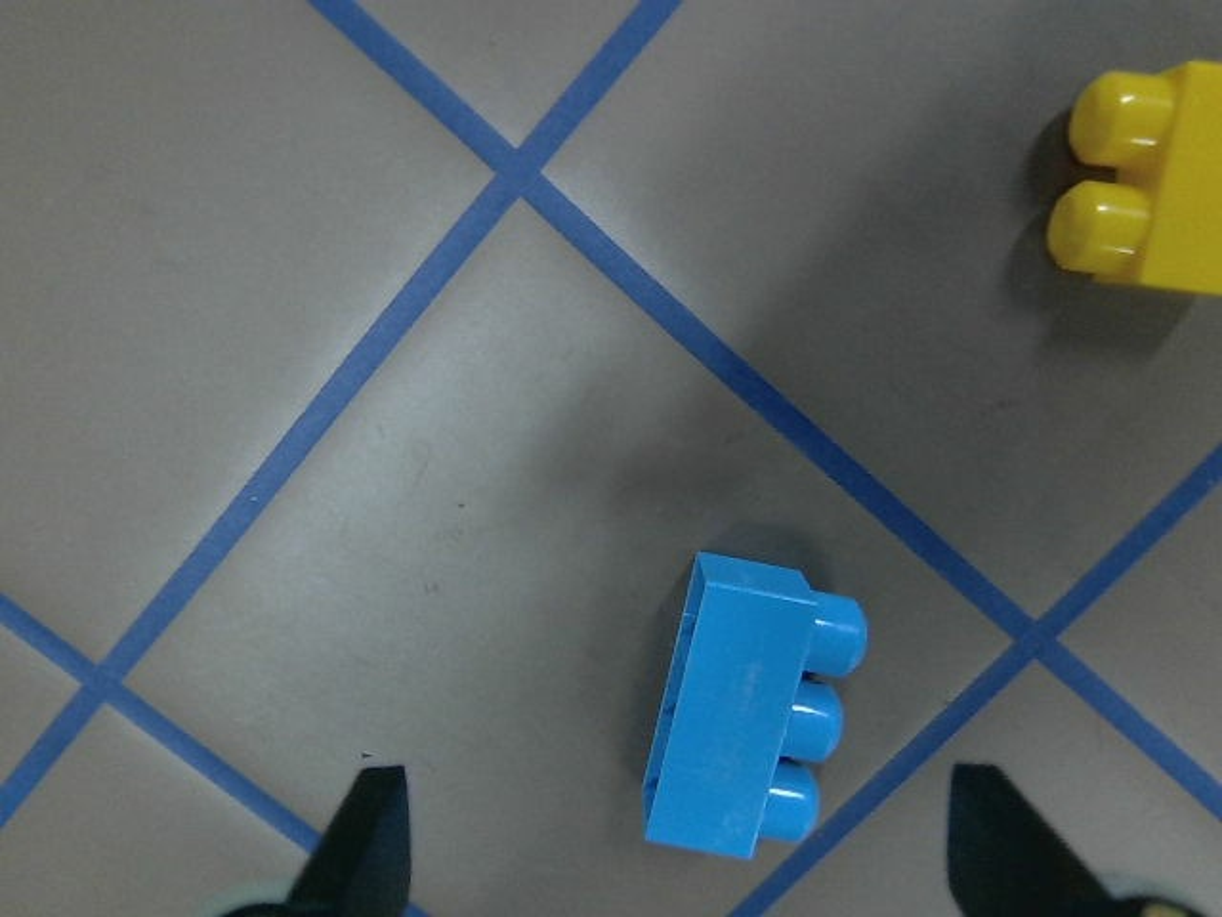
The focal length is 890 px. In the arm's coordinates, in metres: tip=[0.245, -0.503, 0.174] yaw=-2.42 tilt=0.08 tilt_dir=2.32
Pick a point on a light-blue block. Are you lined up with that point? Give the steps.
Light-blue block: at (745, 715)
Going straight down, the gripper lands at: (653, 542)
Error right in the picture ≈ 0.028 m
Error up in the picture ≈ -0.050 m
Picture right, in the arm's axes = (cos(yaw), sin(yaw)) = (cos(-2.42), sin(-2.42)) = (-0.751, -0.661)
Picture up, in the arm's axes = (-sin(yaw), cos(yaw)) = (0.661, -0.751)
Move = error right × picture right + error up × picture up = 0.028 × (-0.751, -0.661) + (-0.050) × (0.661, -0.751) = (-0.054, 0.019) m
Goal = tip + move = (0.245, -0.503) + (-0.054, 0.019) = (0.191, -0.484) m
Length of the move = √((-0.054)² + 0.019²) = 0.057 m
Lined up (within 0.02 m)? 0.057 ≥ 0.02, so no
